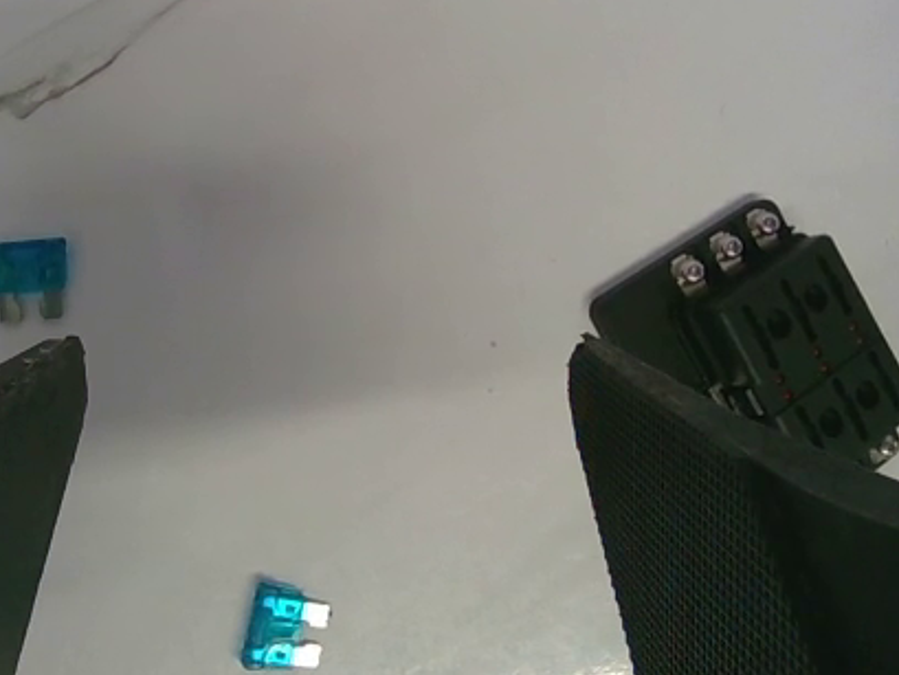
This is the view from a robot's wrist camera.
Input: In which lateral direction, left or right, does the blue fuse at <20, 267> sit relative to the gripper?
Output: Left, no doubt.
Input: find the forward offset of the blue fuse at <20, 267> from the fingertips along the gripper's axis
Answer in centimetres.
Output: That'd be 4.2 centimeters.
